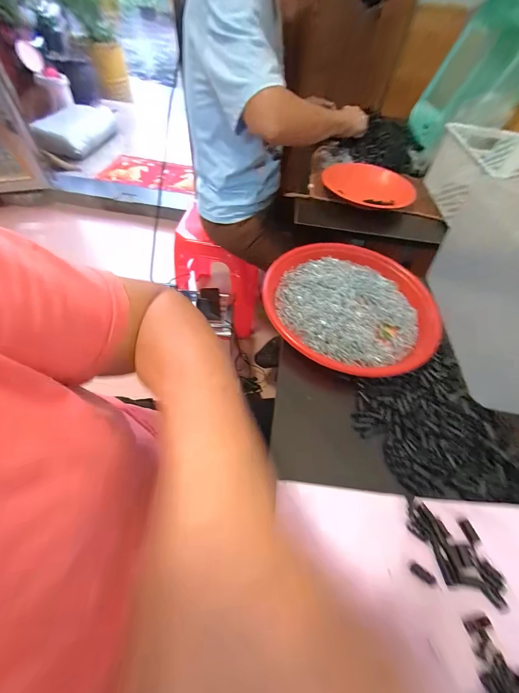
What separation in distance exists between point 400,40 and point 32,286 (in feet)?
4.480

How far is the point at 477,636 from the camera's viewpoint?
0.198 metres

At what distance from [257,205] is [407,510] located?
837 millimetres

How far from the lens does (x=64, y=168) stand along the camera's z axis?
82.56 inches

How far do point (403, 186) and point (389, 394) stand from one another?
1.760 feet

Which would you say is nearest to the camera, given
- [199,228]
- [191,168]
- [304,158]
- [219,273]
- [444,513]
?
[444,513]

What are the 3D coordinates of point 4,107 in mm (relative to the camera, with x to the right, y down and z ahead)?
(-1623, -1524, 1666)

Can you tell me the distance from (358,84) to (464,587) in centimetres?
142.0

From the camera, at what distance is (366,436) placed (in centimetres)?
28.5

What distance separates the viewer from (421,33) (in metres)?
0.869

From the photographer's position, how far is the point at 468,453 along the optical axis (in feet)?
0.889

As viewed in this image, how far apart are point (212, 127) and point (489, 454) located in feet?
2.847

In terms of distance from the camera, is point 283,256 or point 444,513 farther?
point 283,256

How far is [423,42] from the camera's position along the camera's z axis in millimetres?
899

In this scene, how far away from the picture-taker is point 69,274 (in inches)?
7.56

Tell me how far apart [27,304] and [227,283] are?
59.00 inches

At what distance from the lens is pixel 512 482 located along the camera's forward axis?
0.847 feet

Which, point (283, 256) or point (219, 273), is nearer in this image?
point (283, 256)

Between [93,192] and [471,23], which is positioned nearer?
[471,23]

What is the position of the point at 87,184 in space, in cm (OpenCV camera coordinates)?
(-114.2, -107.8, 173.9)

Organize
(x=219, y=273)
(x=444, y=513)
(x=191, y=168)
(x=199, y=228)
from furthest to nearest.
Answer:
(x=191, y=168)
(x=219, y=273)
(x=199, y=228)
(x=444, y=513)

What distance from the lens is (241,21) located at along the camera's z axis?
471 millimetres

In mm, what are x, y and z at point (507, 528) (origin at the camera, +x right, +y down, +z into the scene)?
(220, 161, 232)
